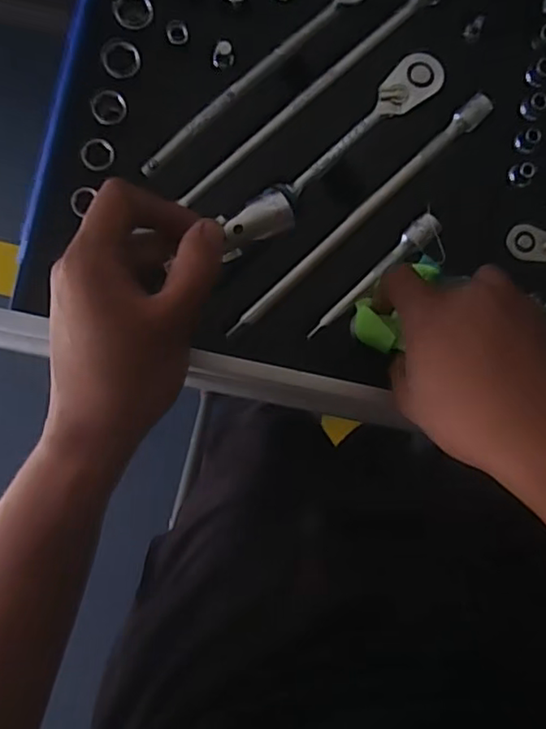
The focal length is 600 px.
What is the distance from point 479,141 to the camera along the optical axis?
1.388ft

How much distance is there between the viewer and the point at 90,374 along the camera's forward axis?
0.921 feet

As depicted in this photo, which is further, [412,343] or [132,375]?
[412,343]

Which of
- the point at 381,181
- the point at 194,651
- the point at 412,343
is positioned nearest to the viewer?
the point at 412,343

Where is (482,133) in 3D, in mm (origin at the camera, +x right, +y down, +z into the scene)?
(147, -162, 424)

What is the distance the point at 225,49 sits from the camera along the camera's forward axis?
1.299 ft

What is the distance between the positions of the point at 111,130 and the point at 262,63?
11.1cm

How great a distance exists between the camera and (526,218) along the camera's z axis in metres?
0.42

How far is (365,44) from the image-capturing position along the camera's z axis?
1.352 feet

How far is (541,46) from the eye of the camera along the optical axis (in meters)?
0.42

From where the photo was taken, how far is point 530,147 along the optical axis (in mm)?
425

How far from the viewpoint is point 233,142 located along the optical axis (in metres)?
0.40

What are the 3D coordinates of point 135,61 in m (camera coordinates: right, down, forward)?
(-0.088, -0.193, 0.384)

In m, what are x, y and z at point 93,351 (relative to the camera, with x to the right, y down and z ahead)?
(-0.083, -0.006, 0.279)

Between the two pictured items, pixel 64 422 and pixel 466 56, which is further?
pixel 466 56

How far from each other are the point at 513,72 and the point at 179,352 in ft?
1.05

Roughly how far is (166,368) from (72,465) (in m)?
0.06

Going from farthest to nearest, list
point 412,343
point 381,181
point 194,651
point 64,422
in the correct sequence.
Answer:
point 381,181
point 194,651
point 412,343
point 64,422

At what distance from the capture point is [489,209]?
1.378 feet

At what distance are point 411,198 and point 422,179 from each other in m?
0.02

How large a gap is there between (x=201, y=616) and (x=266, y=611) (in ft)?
0.14

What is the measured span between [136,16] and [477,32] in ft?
0.76

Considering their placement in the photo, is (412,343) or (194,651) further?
(194,651)
